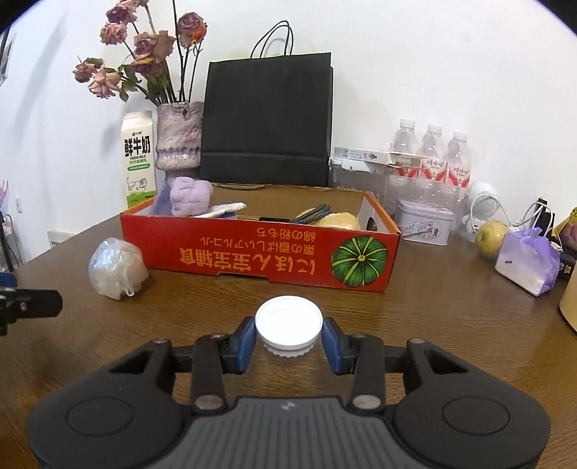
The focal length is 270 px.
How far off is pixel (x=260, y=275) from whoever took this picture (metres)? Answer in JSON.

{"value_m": 0.291}

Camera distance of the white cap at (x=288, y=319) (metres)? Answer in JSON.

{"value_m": 0.146}

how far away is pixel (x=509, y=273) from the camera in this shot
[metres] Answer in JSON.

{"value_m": 0.318}

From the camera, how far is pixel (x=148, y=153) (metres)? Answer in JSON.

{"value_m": 0.481}

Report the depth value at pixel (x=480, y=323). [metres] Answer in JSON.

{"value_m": 0.230}

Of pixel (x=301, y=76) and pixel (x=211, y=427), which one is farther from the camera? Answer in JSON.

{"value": "pixel (x=301, y=76)"}

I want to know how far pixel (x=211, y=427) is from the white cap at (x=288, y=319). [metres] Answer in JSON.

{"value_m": 0.101}

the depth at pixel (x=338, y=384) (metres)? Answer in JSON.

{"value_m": 0.173}

